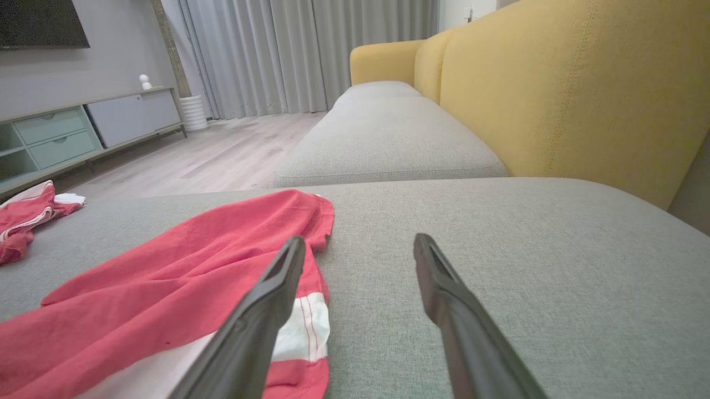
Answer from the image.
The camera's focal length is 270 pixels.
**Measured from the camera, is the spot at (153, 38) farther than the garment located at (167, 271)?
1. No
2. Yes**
2

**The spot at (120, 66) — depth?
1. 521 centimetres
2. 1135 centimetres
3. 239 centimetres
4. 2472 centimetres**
3

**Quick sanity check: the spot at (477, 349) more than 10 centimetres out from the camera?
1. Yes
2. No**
2

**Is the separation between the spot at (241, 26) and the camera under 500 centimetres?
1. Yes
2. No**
1

